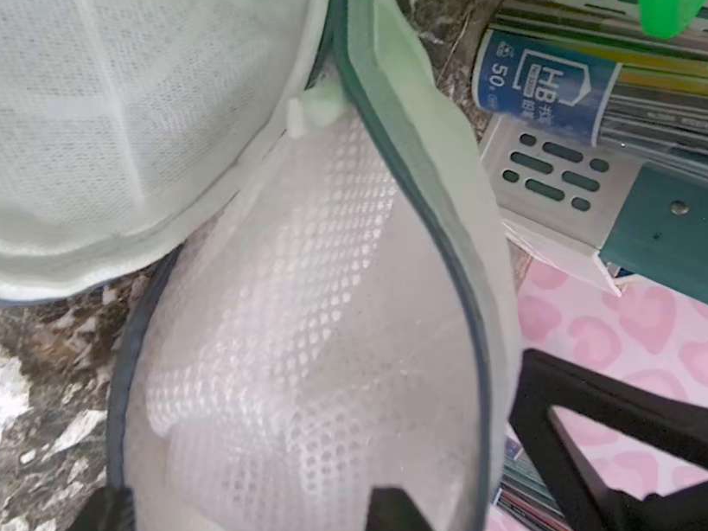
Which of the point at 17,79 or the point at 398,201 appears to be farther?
the point at 398,201

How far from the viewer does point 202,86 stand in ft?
0.509

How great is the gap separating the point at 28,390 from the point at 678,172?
31.4cm

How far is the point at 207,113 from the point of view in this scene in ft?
0.519

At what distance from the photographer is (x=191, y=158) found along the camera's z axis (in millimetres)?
159

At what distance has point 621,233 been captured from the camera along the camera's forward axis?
1.224 feet

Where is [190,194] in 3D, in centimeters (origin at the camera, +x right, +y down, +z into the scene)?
(-4.8, -2.0, 16.2)

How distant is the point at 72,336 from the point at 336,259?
0.089m

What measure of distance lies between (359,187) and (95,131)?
71 mm

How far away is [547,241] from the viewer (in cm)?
39.5

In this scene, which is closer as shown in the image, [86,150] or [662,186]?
[86,150]

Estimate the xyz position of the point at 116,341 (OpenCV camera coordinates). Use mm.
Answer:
(-82, 24, 192)

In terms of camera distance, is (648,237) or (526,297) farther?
(526,297)

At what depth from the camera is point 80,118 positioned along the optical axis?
13.6cm

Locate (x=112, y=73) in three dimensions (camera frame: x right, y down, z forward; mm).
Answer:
(-62, -47, 137)

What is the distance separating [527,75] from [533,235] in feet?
0.353

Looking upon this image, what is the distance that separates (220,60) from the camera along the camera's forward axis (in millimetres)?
155

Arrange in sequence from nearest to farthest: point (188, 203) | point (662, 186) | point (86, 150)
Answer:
point (86, 150)
point (188, 203)
point (662, 186)

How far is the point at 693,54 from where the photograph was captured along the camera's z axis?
0.985ft

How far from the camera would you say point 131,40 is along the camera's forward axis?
13.8 centimetres

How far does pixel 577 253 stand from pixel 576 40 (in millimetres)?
123

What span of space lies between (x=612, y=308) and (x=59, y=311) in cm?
71.3

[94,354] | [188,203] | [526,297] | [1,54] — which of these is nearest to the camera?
[1,54]
